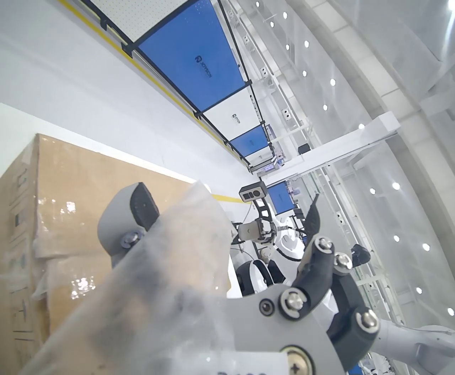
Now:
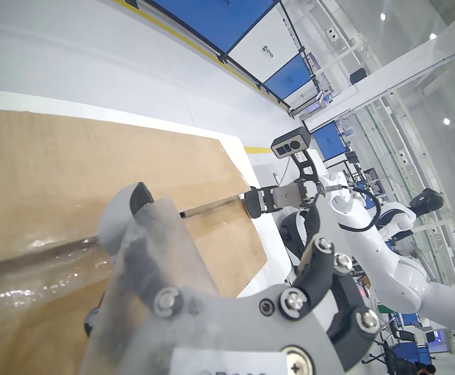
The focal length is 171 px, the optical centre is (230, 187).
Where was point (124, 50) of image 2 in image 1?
[112, 89]
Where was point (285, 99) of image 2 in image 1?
[246, 157]
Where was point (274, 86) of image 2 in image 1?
[238, 145]
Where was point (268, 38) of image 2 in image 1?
[237, 108]
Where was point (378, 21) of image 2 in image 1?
[321, 110]
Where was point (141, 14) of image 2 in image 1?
[133, 63]
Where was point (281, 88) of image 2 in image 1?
[244, 148]
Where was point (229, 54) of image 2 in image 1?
[204, 113]
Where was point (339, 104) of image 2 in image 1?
[289, 168]
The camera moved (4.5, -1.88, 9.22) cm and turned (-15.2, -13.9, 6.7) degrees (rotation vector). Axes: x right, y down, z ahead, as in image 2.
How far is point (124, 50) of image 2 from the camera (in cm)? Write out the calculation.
Same point in image 1: (112, 89)
Lens distortion: too large to triangulate
Depth ≈ 121.5 cm
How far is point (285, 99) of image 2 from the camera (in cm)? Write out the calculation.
Same point in image 1: (246, 157)
Lens distortion: small
Corrected for the turn = (246, 157) rotated by (15.2, 13.9, -6.7) degrees = (286, 99)
Shift in x = 286 - 285 = 1 px, too small to triangulate
Depth ≈ 447.4 cm
